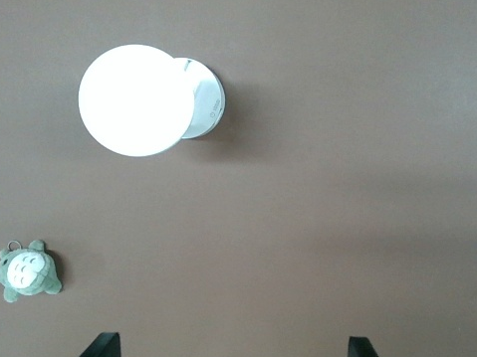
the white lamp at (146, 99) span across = 11.0 cm
